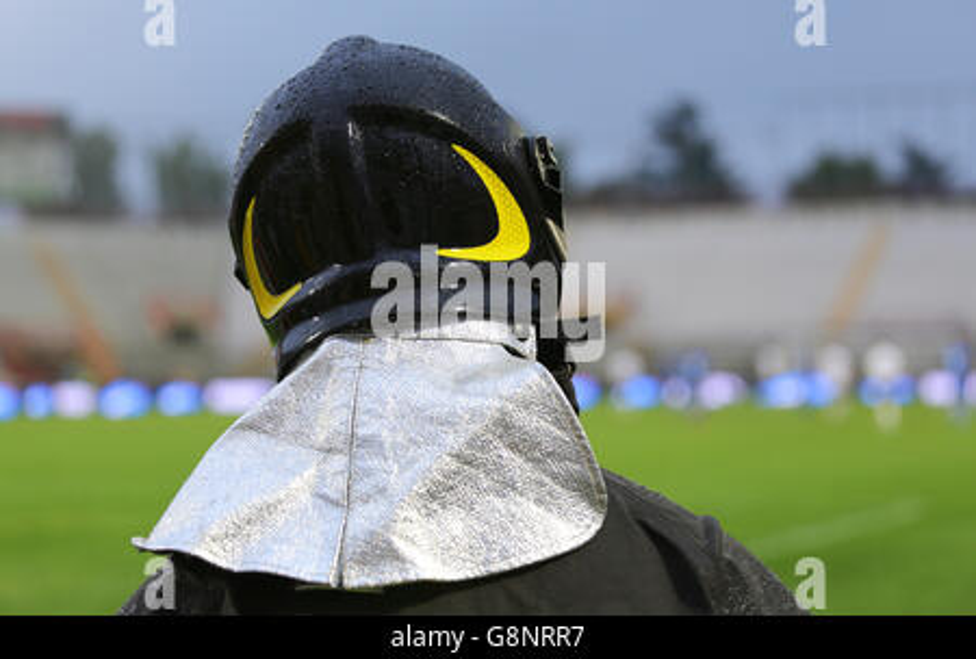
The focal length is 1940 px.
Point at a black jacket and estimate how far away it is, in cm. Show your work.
Location: (569, 582)
Edges: (126, 608), (758, 562)
Apparent span = √((758 − 126)² + (608 − 562)²) = 634 px
Physical span ≈ 48.0 cm
Distance = focal length × physical span ÷ apparent span = 1940 × 48.0 ÷ 634 = 146.9 cm
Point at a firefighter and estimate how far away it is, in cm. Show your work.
Location: (421, 395)
Edges: (311, 70), (499, 610)
Apparent span = √((499 − 311)² + (610 − 70)²) = 572 px
Physical span ≈ 43.8 cm
Distance = focal length × physical span ÷ apparent span = 1940 × 43.8 ÷ 572 = 148.6 cm
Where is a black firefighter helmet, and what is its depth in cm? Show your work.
Location: (382, 189)
Edges: (235, 237), (543, 137)
Apparent span = √((543 − 235)² + (237 − 137)²) = 324 px
Physical span ≈ 25.9 cm
Distance = focal length × physical span ÷ apparent span = 1940 × 25.9 ÷ 324 = 155.1 cm
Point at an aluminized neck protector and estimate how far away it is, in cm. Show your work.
Location: (395, 469)
Edges: (135, 543), (586, 438)
Apparent span = √((586 − 135)² + (543 − 438)²) = 463 px
Physical span ≈ 34.7 cm
Distance = focal length × physical span ÷ apparent span = 1940 × 34.7 ÷ 463 = 145.4 cm
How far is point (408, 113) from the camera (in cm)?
154.5
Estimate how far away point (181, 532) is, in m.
1.463
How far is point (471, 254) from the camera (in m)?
1.545
